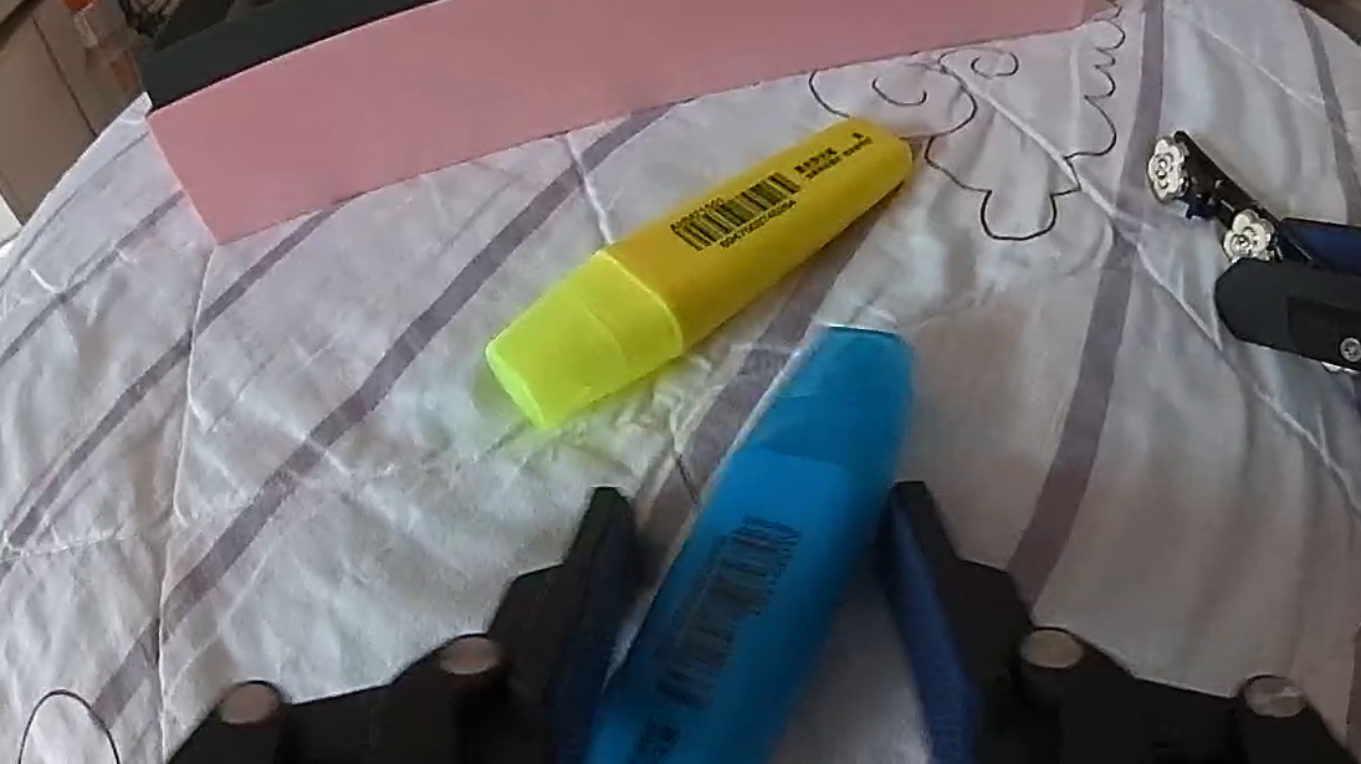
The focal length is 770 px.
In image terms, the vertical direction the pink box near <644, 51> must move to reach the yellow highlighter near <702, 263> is down.
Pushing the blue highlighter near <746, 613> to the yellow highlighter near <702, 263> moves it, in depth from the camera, farther
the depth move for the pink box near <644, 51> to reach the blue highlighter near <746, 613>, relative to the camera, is closer
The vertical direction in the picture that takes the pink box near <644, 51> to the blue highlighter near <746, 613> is down.
